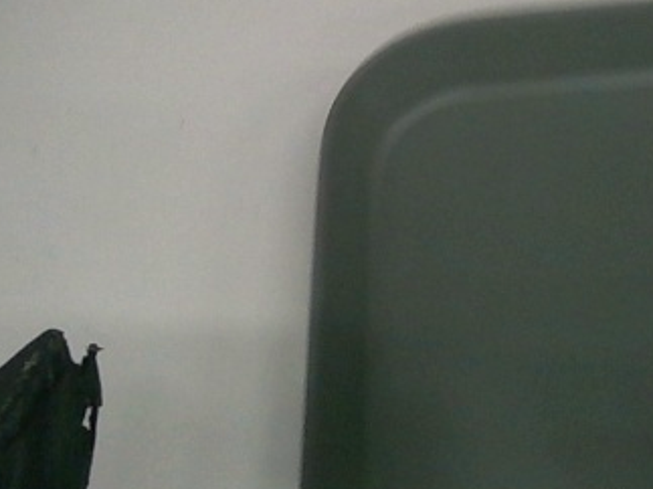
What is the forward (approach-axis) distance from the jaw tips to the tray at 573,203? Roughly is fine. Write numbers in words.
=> seven centimetres
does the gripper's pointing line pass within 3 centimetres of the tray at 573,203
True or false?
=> false
